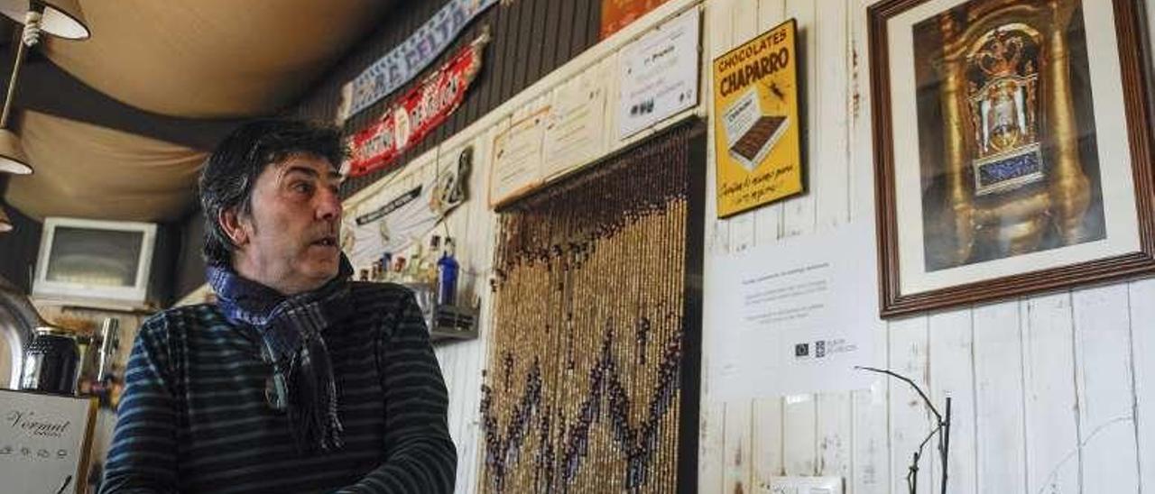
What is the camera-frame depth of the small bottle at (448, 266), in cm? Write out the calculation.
Edge pixels: (446, 236), (450, 305)
Real span across the line of sight ≈ 23.6 cm
Apparent span = √((450 - 446)² + (305 - 236)²) = 69 px
Focal length ≈ 1010 px
Depth = focal length × real span / apparent span = 1010 × 23.6 / 69 = 345.4 cm
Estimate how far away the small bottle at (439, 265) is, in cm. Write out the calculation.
Edge pixels: (439, 235), (439, 287)
Real span across the line of sight ≈ 19.1 cm
Apparent span = 287 - 235 = 52 px
Depth = focal length × real span / apparent span = 1010 × 19.1 / 52 = 371.0 cm
